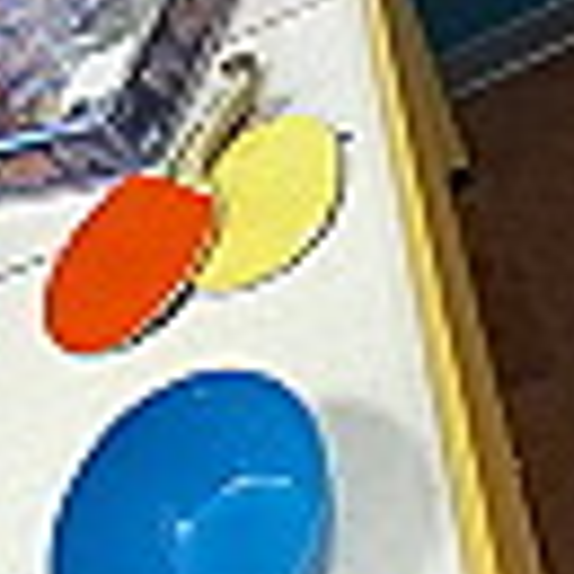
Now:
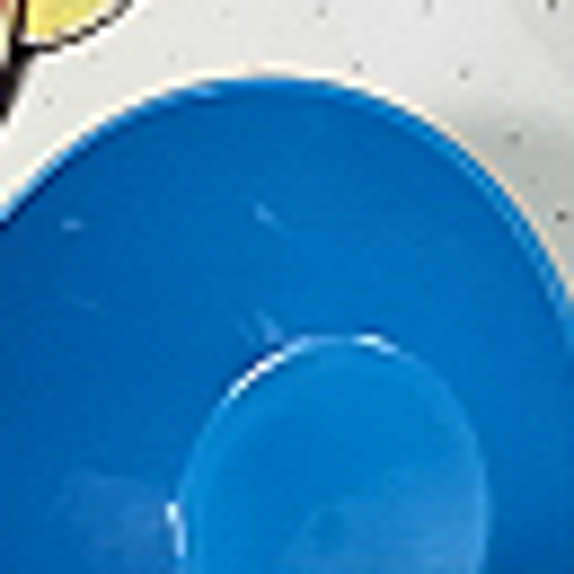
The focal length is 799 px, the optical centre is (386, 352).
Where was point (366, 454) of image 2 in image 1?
[268, 534]
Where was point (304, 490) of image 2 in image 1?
[238, 542]
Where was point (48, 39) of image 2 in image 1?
[209, 288]
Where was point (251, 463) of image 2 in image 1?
[220, 523]
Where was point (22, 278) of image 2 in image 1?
[158, 412]
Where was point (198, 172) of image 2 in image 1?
[241, 396]
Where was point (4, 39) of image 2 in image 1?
[186, 283]
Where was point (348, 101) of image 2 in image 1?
[294, 397]
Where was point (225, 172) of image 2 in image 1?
[251, 399]
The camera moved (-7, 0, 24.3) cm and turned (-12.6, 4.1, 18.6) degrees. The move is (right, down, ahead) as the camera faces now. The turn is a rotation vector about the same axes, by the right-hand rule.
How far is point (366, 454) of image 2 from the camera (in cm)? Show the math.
Same point in image 1: (268, 534)
Lens distortion: small
With the camera's turn undone = (268, 534) rotated by (12.6, -4.1, -18.6) degrees = (249, 396)
Parallax in x = 249 − 366 = -117 px
Pixels from centre = 249 − 386 = -137 px
Depth = (focal length × move right − pixels from centre × move ahead) / parallax = (799 × (-7) − (-137) × 24.3) / (-117) = (-5593 − (-3329.1)) / (-117) = -2263.9 / (-117) = 19.3 cm
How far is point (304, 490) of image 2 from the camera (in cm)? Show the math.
Same point in image 1: (238, 542)
Lens distortion: small
With the camera's turn undone = (238, 542) rotated by (12.6, -4.1, -18.6) degrees = (224, 412)
Parallax in x = 224 − 304 = -80 px
Pixels from centre = 224 − 386 = -162 px
Depth = (focal length × move right − pixels from centre × move ahead) / parallax = (799 × (-7) − (-162) × 24.3) / (-80) = (-5593 − (-3936.6)) / (-80) = -1656.4 / (-80) = 20.7 cm
